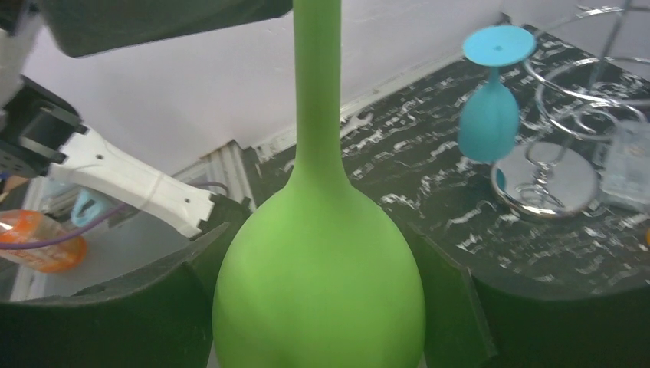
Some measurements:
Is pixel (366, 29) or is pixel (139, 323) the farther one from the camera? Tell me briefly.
Pixel (366, 29) is the more distant one.
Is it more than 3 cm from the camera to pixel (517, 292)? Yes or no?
Yes.
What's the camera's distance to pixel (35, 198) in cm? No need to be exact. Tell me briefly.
88 cm from the camera.
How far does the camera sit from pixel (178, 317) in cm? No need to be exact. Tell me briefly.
Maybe 9 cm.
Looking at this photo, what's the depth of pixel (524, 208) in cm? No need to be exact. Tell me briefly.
Somewhere near 50 cm.
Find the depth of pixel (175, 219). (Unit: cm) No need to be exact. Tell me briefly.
46 cm, roughly.
